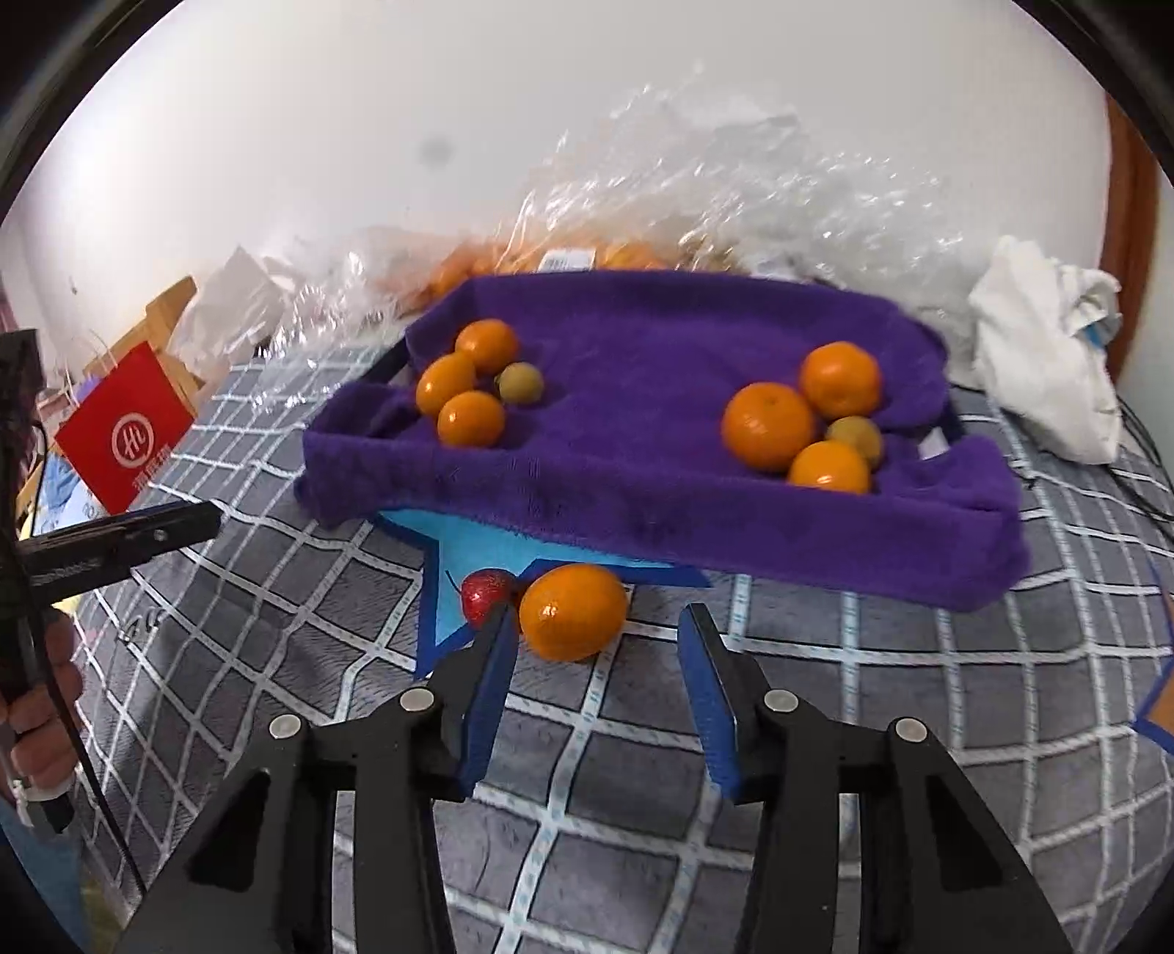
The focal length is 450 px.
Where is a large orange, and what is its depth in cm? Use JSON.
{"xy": [768, 422], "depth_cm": 17.7}
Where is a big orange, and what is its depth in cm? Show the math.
Pixel: (572, 610)
Edges: (552, 569), (594, 653)
Size in the image = √((594 − 552)² + (653 − 569)²) = 94 px
Actual size ≈ 3.0 cm
Depth = focal length × actual size / size in the image = 450 × 3.0 / 94 = 14.4 cm
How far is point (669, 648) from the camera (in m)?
0.147
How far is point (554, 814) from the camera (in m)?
0.110
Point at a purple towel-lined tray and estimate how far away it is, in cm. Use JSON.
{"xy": [907, 538], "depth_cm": 13.3}
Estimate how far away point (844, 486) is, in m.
0.151
